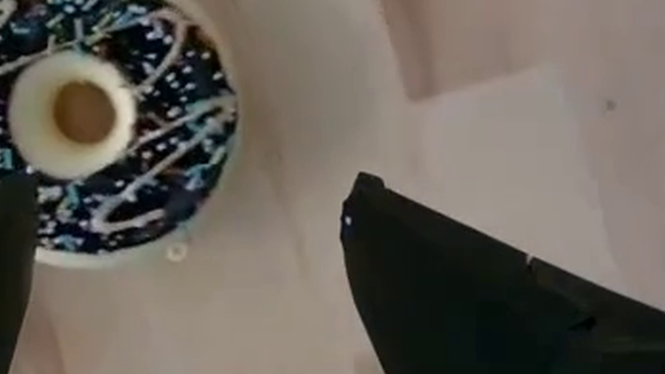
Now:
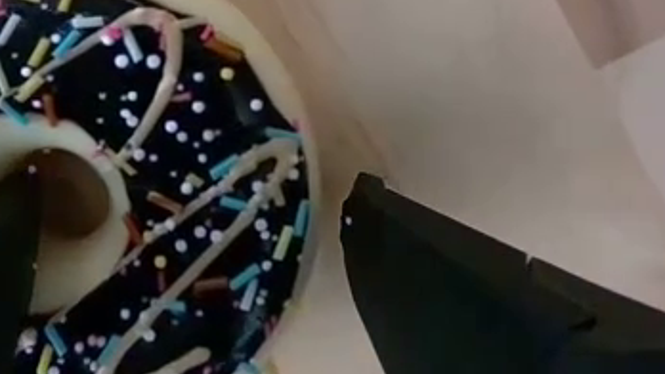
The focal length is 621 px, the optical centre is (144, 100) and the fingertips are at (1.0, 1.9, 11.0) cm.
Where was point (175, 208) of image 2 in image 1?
[162, 124]
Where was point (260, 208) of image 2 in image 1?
[208, 133]
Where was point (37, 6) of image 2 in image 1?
out of view
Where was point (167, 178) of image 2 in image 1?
[161, 106]
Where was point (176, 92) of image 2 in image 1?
[177, 59]
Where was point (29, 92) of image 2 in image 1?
[94, 41]
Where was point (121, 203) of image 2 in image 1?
[128, 117]
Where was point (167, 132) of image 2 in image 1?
[166, 81]
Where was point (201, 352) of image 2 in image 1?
[160, 211]
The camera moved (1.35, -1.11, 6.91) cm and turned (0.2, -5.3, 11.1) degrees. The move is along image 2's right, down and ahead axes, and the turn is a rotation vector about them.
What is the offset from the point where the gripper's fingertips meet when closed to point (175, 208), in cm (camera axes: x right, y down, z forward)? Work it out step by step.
In image 1: (162, 124)
Lens distortion: small
With the camera's turn undone = (162, 124) rotated by (-0.2, 5.3, -11.1) degrees = (224, 117)
Disparity in y = 117 - 208 = -91 px
Pixels from centre = 117 - 100 = 17 px
Depth = (focal length · move down - pixels from centre · move ahead) / disparity = (621 · (-1.11) - 17 · 6.91) / (-91) = (-689.31 - 117.47) / (-91) = -806.78 / (-91) = 8.9 cm
Right of the camera = (x - centre x) · depth / focal length = (175 - 144) · 8.9 / 621 = 0.4 cm
Down from the camera = (y - centre y) · depth / focal length = (208 - 100) · 8.9 / 621 = 1.5 cm
Offset = (right, down, depth) - fingertips = (0.4, 1.5, 8.9) - (1.0, 1.9, 11.0) = (-0.6, -0.4, -2.1) cm
Between the fingers? maybe
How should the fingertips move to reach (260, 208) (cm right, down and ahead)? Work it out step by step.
In image 1: (208, 133)
Lens distortion: small
With the camera's turn undone = (208, 133) rotated by (-0.2, 5.3, -11.1) degrees = (272, 117)
Disparity in y = 117 - 208 = -91 px
Pixels from centre = 117 - 100 = 17 px
Depth = (focal length · move down - pixels from centre · move ahead) / disparity = (621 · (-1.11) - 17 · 6.91) / (-91) = (-689.31 - 117.47) / (-91) = -806.78 / (-91) = 8.9 cm
Right of the camera = (x - centre x) · depth / focal length = (260 - 144) · 8.9 / 621 = 1.7 cm
Down from the camera = (y - centre y) · depth / focal length = (208 - 100) · 8.9 / 621 = 1.5 cm
Offset = (right, down, depth) - fingertips = (1.7, 1.5, 8.9) - (1.0, 1.9, 11.0) = (0.7, -0.4, -2.1) cm
Between the fingers? maybe
